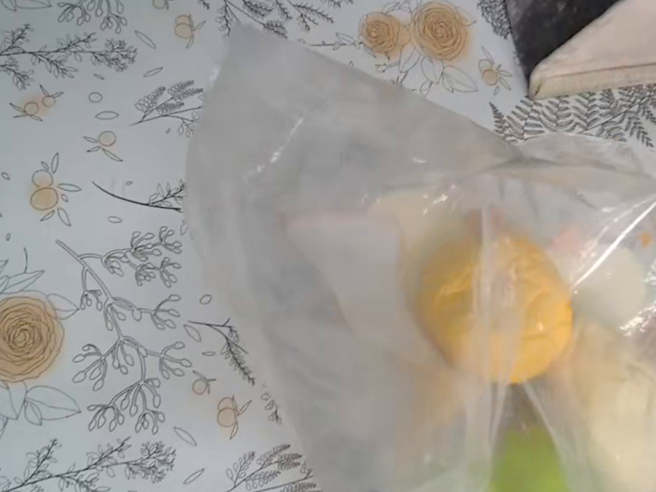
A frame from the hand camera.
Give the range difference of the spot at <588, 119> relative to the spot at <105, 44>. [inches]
Around 2.4 in, I think.
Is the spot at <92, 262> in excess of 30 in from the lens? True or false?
False.
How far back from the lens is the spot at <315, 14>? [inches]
About 13.8 in.
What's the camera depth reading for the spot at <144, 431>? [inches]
Its depth is about 11.9 in.
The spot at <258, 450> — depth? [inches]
Roughly 12.3 in.
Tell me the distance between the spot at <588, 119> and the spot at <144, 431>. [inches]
I get 12.9 in.
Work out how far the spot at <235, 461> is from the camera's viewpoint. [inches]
Roughly 12.2 in from the viewpoint.
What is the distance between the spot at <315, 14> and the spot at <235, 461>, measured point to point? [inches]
~9.7 in
